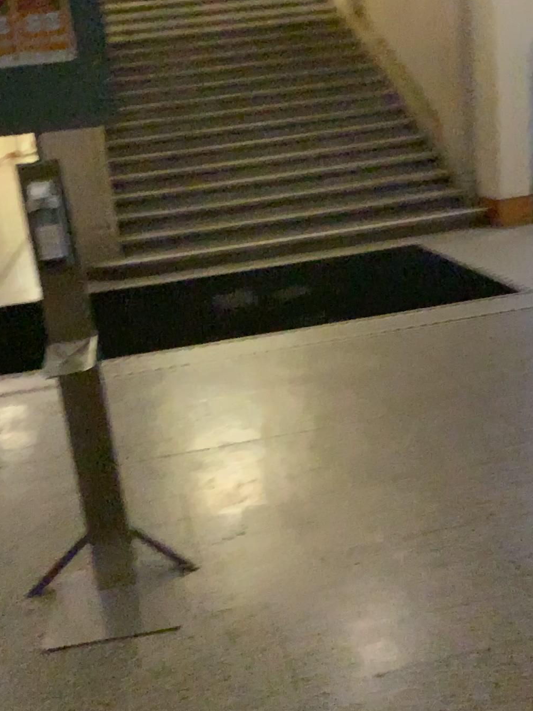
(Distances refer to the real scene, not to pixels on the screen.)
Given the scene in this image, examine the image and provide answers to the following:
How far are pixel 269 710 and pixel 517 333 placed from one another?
299 cm

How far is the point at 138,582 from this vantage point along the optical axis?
105 inches

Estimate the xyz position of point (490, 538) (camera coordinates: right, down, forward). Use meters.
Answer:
(0.71, 0.58, 2.71)

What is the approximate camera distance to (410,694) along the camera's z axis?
209 centimetres

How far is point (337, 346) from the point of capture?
474 centimetres

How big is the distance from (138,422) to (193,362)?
2.68ft

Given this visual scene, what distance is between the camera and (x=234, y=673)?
223cm

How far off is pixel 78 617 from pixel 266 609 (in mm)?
559

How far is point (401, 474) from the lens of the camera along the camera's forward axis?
10.5 ft

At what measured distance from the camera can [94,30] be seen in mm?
2437

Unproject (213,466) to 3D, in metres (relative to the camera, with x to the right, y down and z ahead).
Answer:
(-0.21, 0.45, 3.43)

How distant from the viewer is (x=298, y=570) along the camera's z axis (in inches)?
105

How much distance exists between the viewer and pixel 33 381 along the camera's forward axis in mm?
4686

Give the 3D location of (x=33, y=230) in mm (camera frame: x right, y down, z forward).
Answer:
(-644, -347, 2331)

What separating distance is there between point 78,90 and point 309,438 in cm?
177

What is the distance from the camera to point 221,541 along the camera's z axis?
9.41ft
